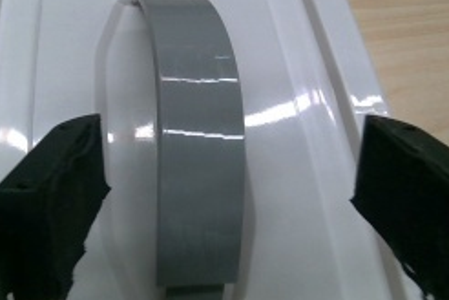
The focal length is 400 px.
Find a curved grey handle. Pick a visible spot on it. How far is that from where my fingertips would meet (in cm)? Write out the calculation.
Where the fingertips would meet: at (233, 145), depth ≈ 11.2 cm
Curved grey handle: at (201, 127), depth ≈ 10.8 cm
Forward = object depth - fingertip depth = 10.8 - 11.2 = -0.4 cm
Right of the fingertips ≈ -0.9 cm
Down from the fingertips ≈ -0.5 cm
Total distance = sqrt(forward^2 + right^2 + down^2) = sqrt((-0.4)^2 + (-0.9)^2 + (-0.5)^2) = 1.1 cm
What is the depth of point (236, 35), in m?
0.175
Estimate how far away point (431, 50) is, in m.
0.179
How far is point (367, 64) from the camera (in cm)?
16.8
